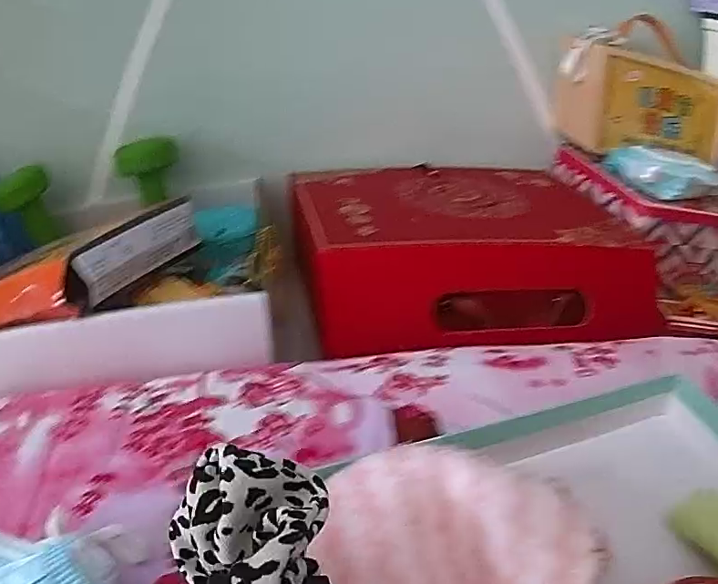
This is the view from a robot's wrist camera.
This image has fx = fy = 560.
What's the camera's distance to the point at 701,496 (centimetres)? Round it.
~25 centimetres
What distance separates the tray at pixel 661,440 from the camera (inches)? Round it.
~12 inches
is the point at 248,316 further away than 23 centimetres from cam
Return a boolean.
true
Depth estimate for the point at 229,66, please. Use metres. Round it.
~0.59 metres
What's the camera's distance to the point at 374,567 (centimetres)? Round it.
~18 centimetres
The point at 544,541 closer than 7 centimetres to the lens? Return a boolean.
false
